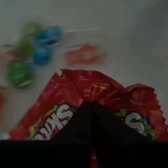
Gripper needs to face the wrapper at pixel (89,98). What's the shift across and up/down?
You point straight at the wrapper at pixel (89,98) after moving 0.3 cm left and 0.7 cm up.

